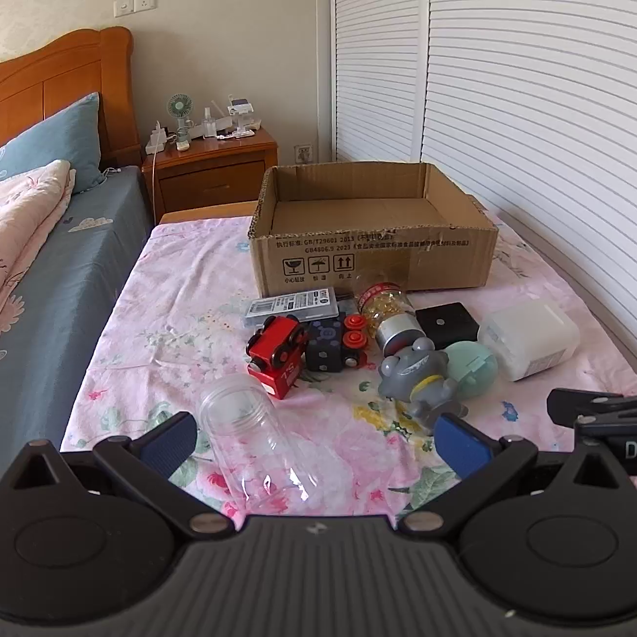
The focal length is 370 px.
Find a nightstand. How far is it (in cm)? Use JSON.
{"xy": [212, 167], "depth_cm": 111.9}
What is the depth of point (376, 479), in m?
0.233
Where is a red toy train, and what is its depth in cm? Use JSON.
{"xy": [276, 355], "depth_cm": 26.2}
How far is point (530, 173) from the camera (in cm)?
53.5
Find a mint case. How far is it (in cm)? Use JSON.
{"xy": [473, 368], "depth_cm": 27.3}
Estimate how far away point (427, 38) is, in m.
0.647
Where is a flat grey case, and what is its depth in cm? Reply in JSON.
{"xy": [293, 302], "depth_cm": 34.1}
